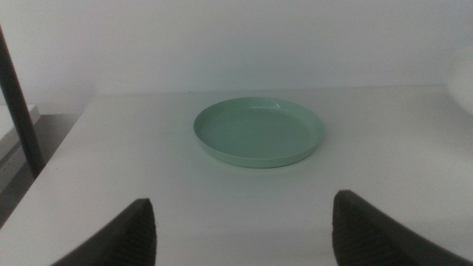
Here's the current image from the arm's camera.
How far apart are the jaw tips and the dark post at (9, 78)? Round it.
39 centimetres
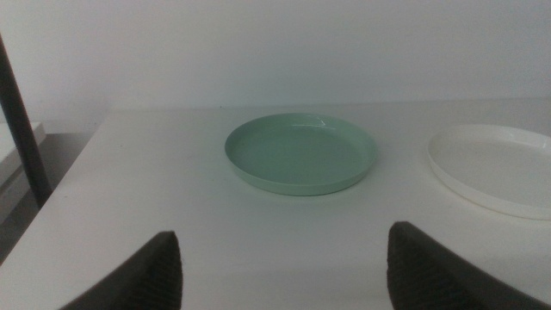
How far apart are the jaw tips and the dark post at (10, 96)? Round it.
39 centimetres
